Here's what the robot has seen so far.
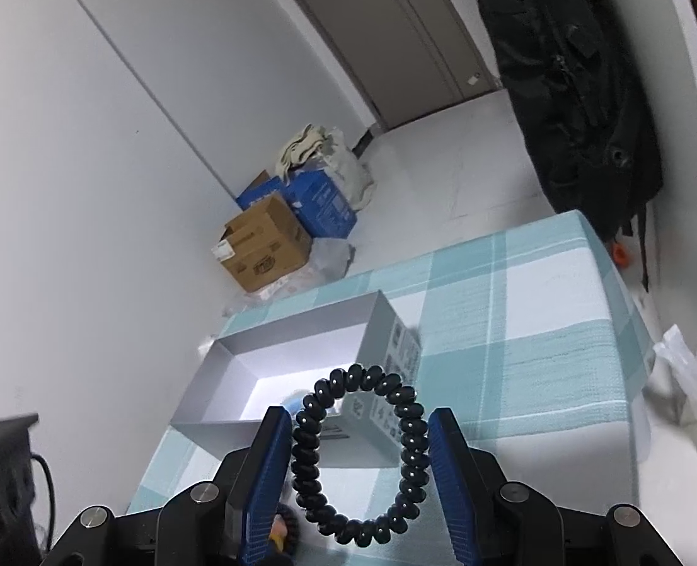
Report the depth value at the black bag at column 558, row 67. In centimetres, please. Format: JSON {"answer_cm": 31}
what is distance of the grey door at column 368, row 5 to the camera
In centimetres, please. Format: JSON {"answer_cm": 195}
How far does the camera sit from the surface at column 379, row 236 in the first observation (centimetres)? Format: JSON {"answer_cm": 142}
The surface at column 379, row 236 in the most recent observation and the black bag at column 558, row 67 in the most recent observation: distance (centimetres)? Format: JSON {"answer_cm": 112}
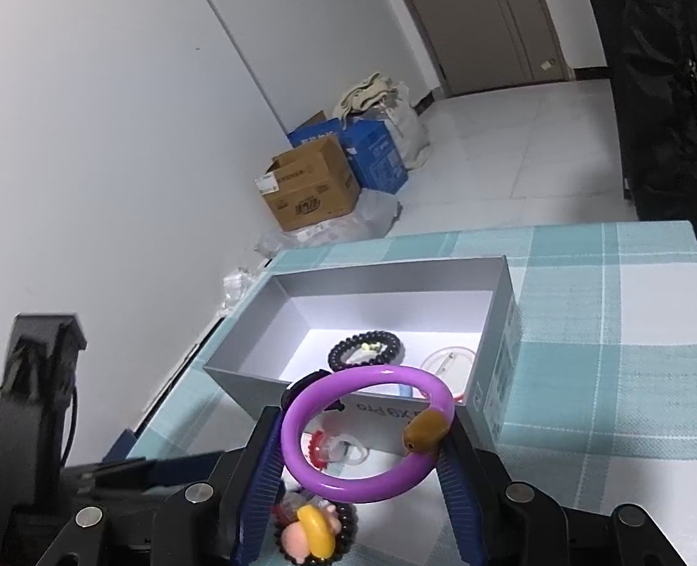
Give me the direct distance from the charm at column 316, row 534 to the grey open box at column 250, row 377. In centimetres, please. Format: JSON {"answer_cm": 10}
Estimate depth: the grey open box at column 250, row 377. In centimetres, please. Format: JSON {"answer_cm": 22}
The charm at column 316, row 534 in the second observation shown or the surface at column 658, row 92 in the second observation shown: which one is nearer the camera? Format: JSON {"answer": "charm at column 316, row 534 in the second observation shown"}
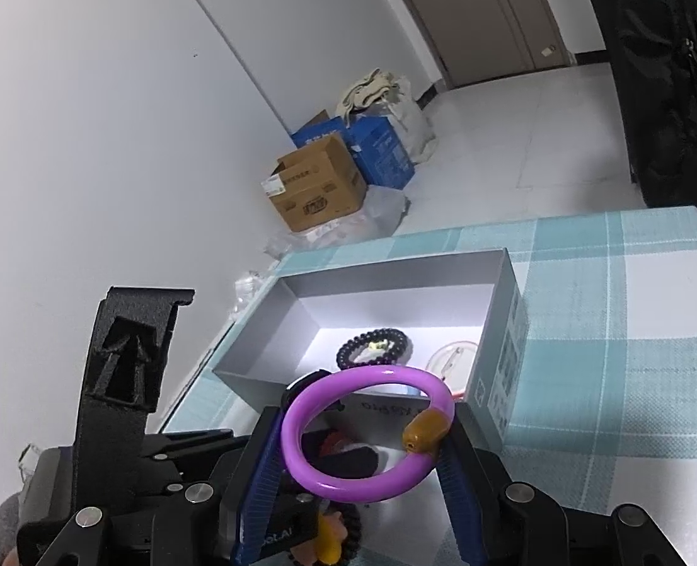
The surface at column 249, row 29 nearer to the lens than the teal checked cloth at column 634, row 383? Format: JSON {"answer": false}
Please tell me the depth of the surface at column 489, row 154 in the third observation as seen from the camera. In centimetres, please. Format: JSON {"answer_cm": 136}
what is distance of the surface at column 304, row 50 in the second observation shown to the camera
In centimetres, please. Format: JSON {"answer_cm": 145}
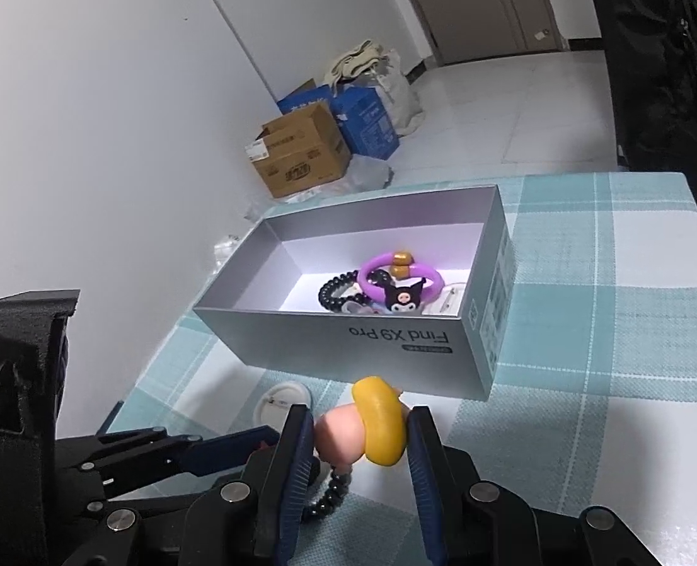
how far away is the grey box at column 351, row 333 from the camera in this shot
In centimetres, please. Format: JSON {"answer_cm": 18}
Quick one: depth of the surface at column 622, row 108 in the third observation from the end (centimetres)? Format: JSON {"answer_cm": 35}
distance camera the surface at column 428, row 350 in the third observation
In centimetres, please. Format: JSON {"answer_cm": 25}
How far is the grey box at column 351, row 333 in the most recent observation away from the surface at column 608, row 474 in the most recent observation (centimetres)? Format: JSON {"answer_cm": 13}
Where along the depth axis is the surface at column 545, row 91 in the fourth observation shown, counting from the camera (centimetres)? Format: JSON {"answer_cm": 140}
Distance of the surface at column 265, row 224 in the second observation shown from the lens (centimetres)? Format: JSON {"answer_cm": 133}
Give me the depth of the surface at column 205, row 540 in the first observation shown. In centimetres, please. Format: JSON {"answer_cm": 6}
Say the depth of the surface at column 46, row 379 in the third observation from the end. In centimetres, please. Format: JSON {"answer_cm": 12}
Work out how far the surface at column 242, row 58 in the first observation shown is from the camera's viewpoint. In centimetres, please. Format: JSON {"answer_cm": 166}
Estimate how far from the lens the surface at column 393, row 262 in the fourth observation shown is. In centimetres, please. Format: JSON {"answer_cm": 26}
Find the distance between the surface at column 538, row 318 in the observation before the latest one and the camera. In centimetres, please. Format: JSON {"answer_cm": 22}
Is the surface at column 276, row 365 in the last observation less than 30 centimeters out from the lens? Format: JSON {"answer": true}
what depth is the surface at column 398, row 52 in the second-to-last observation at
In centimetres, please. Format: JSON {"answer_cm": 202}
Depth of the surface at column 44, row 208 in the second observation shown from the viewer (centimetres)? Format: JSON {"answer_cm": 75}
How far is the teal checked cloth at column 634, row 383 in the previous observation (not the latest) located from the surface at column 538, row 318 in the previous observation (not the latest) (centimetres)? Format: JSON {"answer_cm": 8}
